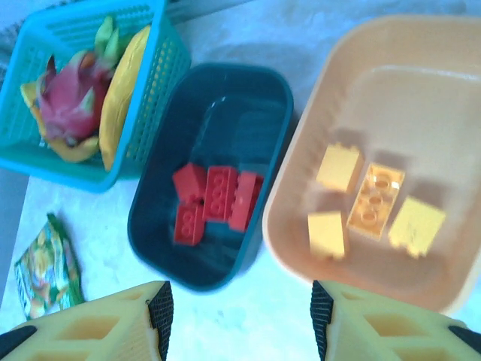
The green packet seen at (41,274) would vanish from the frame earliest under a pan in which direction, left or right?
right

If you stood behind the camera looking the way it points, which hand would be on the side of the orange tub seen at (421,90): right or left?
right

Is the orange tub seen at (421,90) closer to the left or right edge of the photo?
right

